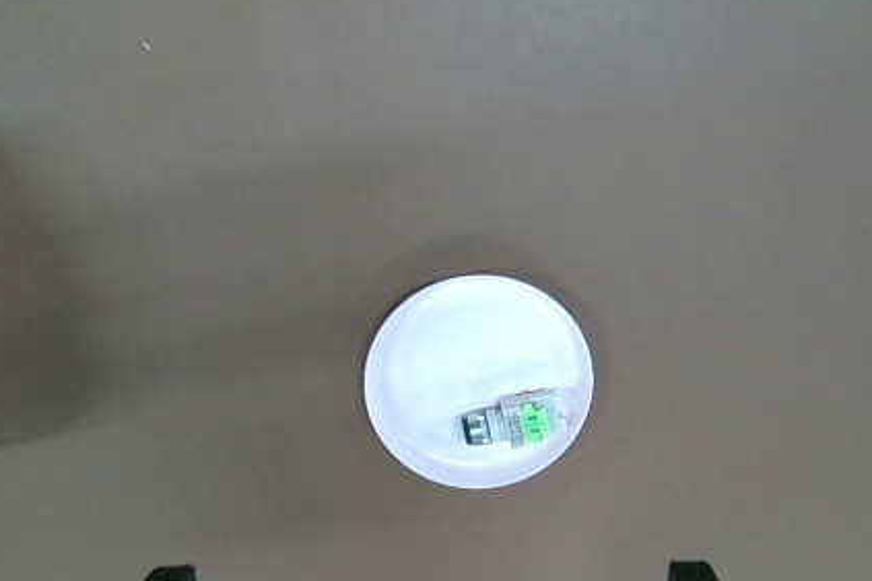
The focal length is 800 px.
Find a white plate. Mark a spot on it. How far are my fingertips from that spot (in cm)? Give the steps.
Where the fingertips would meet: pixel (434, 577), depth ≈ 16.4 cm
White plate: pixel (471, 340), depth ≈ 64.5 cm
Ahead = object depth - fingertip depth = 64.5 - 16.4 = 48.1 cm
Right of the fingertips ≈ -0.2 cm
Down from the fingertips ≈ -1.7 cm
Straight-line distance = √(ahead² + right² + down²) = √(48.1² + (-0.2)² + (-1.7)²) = 48.1 cm
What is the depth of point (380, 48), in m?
0.588
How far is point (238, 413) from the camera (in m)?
0.657
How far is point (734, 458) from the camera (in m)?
0.693
